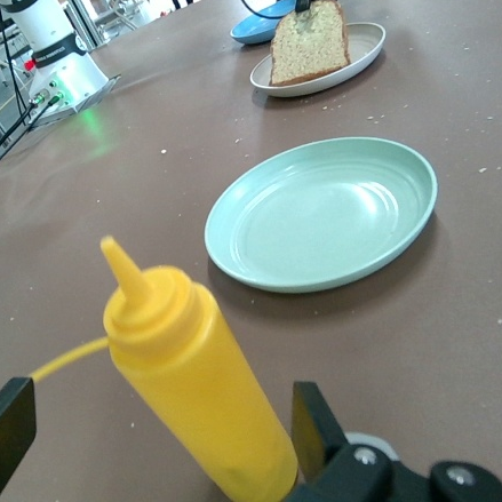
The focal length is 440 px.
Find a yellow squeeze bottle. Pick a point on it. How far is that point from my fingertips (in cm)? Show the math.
Where the fingertips would meet: at (168, 390), depth ≈ 16.4 cm
Yellow squeeze bottle: at (175, 348), depth ≈ 16.2 cm
Forward = object depth - fingertip depth = 16.2 - 16.4 = -0.2 cm
Right of the fingertips ≈ 0.3 cm
Down from the fingertips ≈ -1.6 cm
Total distance = √(forward² + right² + down²) = √((-0.2)² + 0.3² + (-1.6)²) = 1.6 cm
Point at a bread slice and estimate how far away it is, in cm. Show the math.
Location: (310, 49)
Opposite edges: (271, 51), (345, 32)
Apparent size = √((345 - 271)² + (51 - 32)²) = 76 px
Physical size ≈ 10.8 cm
Distance = focal length × physical size / apparent size = 440 × 10.8 / 76 = 62.5 cm
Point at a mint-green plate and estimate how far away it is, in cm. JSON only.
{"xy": [327, 210], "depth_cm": 40.0}
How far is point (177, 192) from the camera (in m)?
0.55
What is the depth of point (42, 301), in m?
0.49
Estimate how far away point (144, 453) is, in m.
0.29
